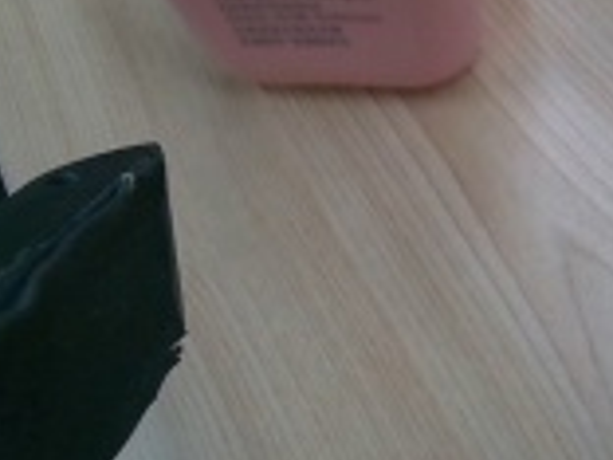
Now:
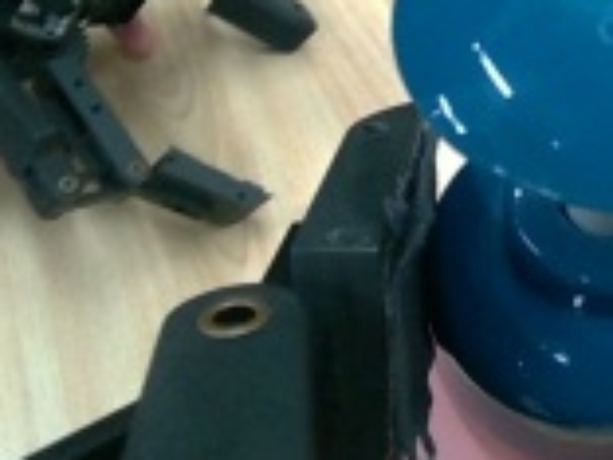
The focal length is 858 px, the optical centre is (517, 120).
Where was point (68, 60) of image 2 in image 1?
out of view
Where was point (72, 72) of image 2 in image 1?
out of view
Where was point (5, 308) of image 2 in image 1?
out of view
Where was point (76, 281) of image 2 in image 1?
out of view
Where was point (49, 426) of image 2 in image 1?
out of view
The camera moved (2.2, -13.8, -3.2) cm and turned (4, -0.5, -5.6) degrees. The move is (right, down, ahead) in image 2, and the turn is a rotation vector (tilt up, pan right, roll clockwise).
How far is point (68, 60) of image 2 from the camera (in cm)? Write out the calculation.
Match in image 1: out of view, so can't triangulate
Depth by eye ≈ 28.0 cm
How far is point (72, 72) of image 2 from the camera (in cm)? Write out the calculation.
Match in image 1: out of view, so can't triangulate
Depth by eye ≈ 27.9 cm
